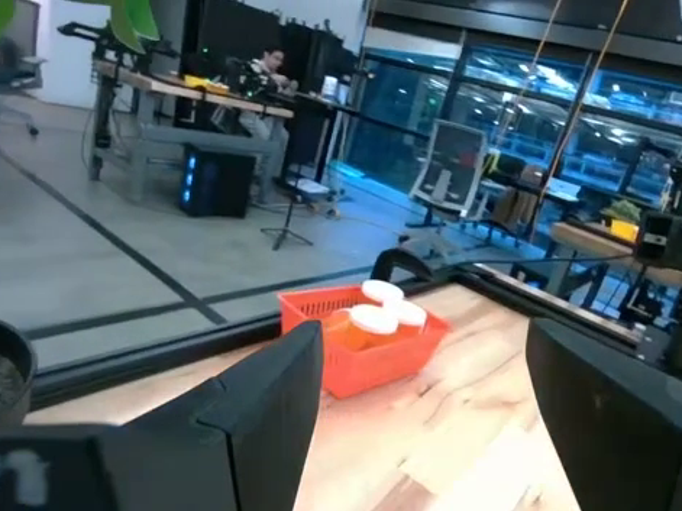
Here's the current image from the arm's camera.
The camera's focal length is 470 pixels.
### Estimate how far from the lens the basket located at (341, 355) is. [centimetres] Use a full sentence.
From where the picture was taken, the basket located at (341, 355) is about 39.2 cm away.

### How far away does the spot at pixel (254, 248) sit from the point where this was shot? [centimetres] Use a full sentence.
The spot at pixel (254, 248) sits 303.3 cm from the camera.

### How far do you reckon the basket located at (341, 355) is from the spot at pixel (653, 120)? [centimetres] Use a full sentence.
The vector from the basket located at (341, 355) to the spot at pixel (653, 120) has a length of 423.3 cm.

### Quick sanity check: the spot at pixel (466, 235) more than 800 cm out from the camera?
No

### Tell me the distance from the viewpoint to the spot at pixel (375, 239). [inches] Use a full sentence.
The spot at pixel (375, 239) lies at roughly 152.8 in from the camera.

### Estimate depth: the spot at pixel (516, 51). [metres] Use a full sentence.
Relative to the camera, the spot at pixel (516, 51) sits at a depth of 4.087 m.

